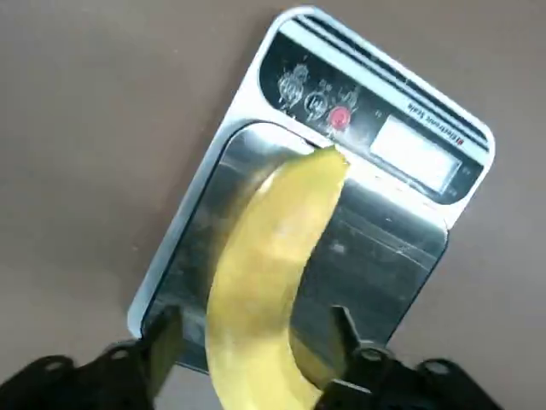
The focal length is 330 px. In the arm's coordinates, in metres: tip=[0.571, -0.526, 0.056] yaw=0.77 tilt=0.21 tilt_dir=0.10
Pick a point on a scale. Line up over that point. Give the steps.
Scale: pixel (257, 163)
Where the gripper would land: (256, 317)
Gap right in the image ~ 0.005 m
Gap up in the image ~ 0.068 m
Image right, in the arm's axes = (cos(yaw), sin(yaw)) = (cos(0.77), sin(0.77)) = (0.718, 0.696)
Image up, in the arm's axes = (-sin(yaw), cos(yaw)) = (-0.696, 0.718)
Move = gap right * image right + gap up * image up = 0.005 * (0.718, 0.696) + 0.068 * (-0.696, 0.718) = (-0.044, 0.052) m
New position = tip + move = (0.571, -0.526) + (-0.044, 0.052) = (0.527, -0.474) m
Distance to move = sqrt((-0.044)**2 + 0.052**2) = 0.068 m
Lined up before the move (within 0.02 m)? 0.068 >= 0.02, so no
